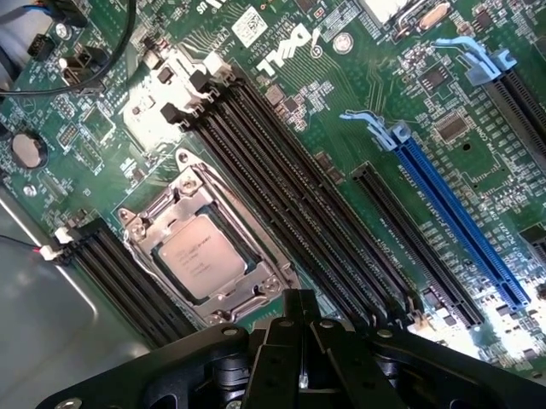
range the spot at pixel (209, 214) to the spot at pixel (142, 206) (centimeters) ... 4.5
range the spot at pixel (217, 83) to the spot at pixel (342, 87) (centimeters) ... 5.4
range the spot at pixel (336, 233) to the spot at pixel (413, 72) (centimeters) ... 7.6
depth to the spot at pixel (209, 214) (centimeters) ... 17.3
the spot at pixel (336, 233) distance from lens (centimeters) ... 15.9
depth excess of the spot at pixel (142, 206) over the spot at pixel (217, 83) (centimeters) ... 4.3
